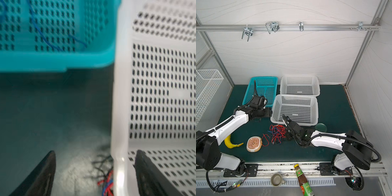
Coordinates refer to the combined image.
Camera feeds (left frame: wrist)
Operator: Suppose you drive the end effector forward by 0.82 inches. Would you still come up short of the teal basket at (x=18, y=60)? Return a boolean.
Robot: true
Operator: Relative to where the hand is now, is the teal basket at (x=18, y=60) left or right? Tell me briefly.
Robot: To bring the tool in line with the teal basket at (x=18, y=60), nudge it left.
